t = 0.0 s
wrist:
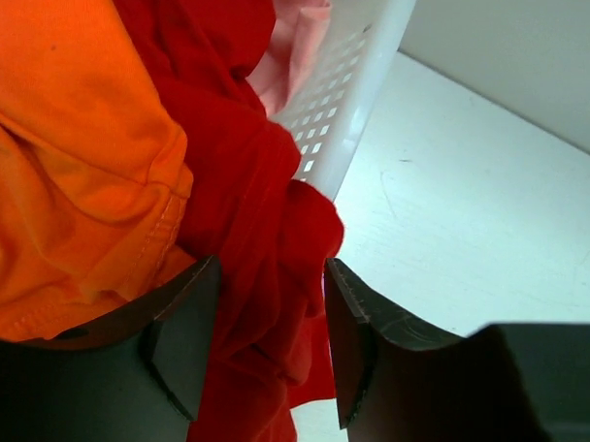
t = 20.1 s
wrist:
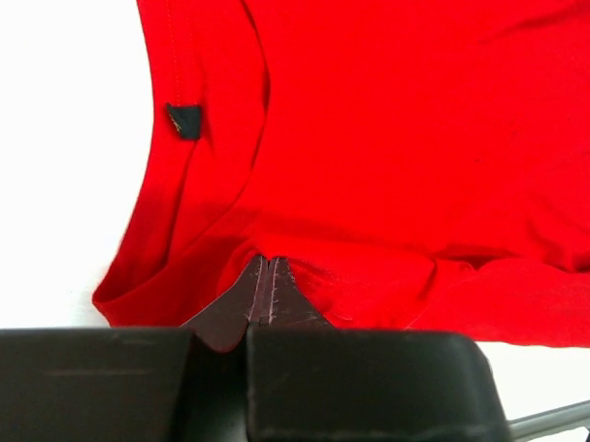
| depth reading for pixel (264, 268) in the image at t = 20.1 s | 5 in |
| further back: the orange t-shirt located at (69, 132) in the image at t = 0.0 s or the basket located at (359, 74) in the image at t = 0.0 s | The basket |
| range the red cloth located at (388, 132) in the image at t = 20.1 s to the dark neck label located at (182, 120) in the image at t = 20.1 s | 5 in |
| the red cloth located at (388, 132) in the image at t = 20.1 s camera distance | 9 in |
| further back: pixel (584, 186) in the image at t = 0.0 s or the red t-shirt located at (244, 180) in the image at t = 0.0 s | Pixel (584, 186) in the image at t = 0.0 s |
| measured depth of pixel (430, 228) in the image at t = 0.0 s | 12 in |
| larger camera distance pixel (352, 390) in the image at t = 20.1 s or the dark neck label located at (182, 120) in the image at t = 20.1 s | The dark neck label located at (182, 120) in the image at t = 20.1 s |
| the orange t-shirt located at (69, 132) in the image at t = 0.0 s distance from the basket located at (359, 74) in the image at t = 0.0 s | 5 in |
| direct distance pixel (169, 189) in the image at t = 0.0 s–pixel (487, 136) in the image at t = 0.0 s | 11 in |
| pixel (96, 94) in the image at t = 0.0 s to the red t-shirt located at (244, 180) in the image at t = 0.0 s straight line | 3 in |
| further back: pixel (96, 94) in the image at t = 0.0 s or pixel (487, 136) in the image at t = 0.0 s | Pixel (487, 136) in the image at t = 0.0 s |
